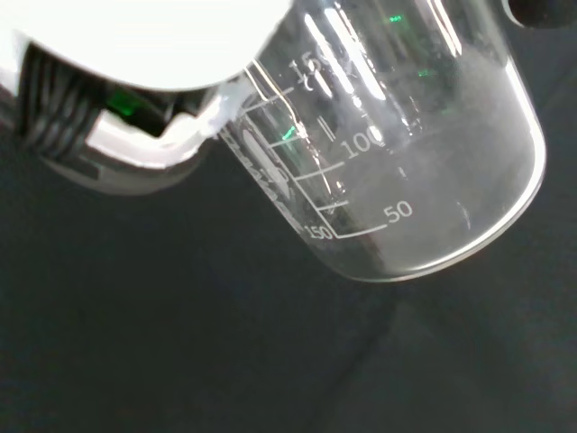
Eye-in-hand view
How much distance separates the camera from pixel column 118, row 210? Report lengths in cm. Tell me briefly.
The z-distance from the camera to pixel column 118, row 210 is 24.2 centimetres.
How much distance separates the camera from pixel column 514, row 298? Report lengths in cm. Tell me briefly.
The z-distance from the camera to pixel column 514, row 298 is 39.0 centimetres.
How much distance separates the camera from pixel column 18, row 126? Report lengths in cm. Tell me briefly.
The z-distance from the camera to pixel column 18, row 126 is 11.5 centimetres.
How much distance separates the camera from pixel column 249, row 258? Report lengths in cm. Tell me briefly.
The z-distance from the camera to pixel column 249, row 258 is 27.8 centimetres.
